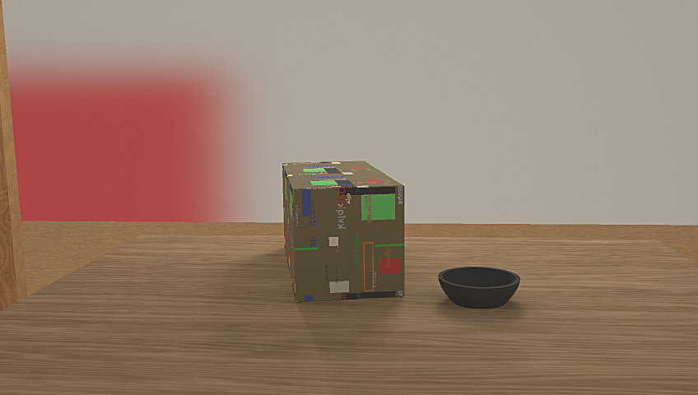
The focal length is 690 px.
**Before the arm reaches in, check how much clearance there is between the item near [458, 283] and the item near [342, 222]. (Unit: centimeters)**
3

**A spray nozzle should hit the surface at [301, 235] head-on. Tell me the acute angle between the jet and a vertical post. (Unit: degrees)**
90

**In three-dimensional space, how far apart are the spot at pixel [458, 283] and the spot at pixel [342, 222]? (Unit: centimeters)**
14

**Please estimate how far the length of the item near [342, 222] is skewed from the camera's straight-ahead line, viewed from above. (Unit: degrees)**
8

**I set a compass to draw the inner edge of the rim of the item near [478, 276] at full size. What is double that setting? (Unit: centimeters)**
7

